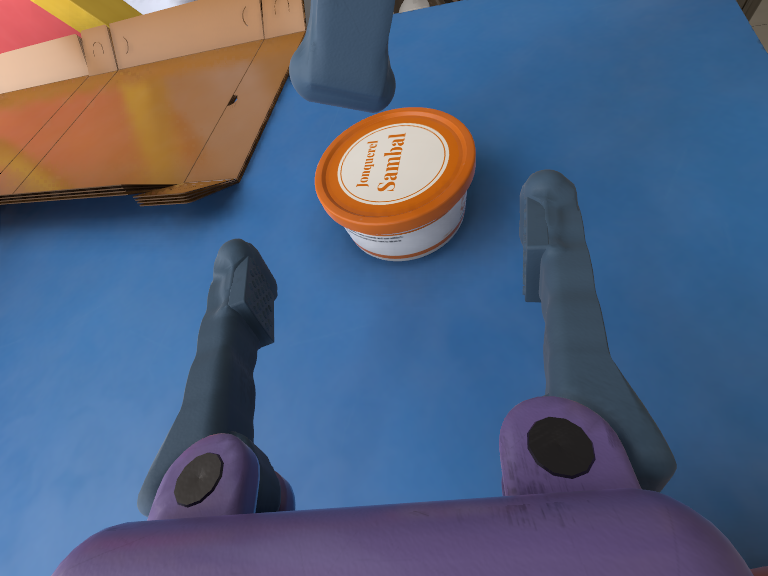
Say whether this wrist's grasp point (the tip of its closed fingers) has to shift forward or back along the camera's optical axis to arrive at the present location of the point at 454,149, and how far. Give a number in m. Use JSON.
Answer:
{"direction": "forward", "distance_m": 0.059}

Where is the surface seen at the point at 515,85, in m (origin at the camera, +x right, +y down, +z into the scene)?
(0.110, -0.169, 0.280)

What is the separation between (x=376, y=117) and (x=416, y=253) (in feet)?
0.314

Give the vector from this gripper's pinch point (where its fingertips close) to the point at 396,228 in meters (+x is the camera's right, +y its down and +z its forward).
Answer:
(0.006, -0.012, 0.046)

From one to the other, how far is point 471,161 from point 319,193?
0.089m

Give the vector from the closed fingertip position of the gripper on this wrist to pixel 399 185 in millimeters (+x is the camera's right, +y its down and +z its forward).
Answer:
(8, -38, 56)

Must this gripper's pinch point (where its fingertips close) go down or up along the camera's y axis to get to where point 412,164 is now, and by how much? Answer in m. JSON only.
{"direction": "up", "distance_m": 0.052}

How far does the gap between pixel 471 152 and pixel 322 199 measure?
8.9 centimetres

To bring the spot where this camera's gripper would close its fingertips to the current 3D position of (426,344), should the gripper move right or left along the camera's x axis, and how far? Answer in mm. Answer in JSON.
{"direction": "right", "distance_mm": 24}

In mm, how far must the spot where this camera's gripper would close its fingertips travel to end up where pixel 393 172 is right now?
78

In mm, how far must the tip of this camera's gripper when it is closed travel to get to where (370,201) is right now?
63

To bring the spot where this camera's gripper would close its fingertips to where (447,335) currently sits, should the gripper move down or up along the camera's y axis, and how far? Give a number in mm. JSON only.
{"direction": "down", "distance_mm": 47}

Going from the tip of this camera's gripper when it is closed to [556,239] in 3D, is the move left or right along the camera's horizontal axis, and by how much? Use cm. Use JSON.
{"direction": "right", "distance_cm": 4.6}

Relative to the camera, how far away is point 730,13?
261mm

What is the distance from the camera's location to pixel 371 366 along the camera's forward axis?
0.193m

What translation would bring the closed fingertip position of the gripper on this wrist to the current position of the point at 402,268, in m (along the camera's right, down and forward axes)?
(0.012, 0.008, 0.085)

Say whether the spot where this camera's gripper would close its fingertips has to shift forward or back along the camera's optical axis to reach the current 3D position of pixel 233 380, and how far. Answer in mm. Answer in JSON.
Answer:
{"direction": "back", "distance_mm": 45}

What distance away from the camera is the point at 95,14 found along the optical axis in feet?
1.649

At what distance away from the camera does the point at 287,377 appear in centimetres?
20.2

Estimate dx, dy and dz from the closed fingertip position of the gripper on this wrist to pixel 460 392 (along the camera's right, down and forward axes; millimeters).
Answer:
(39, 75, 40)
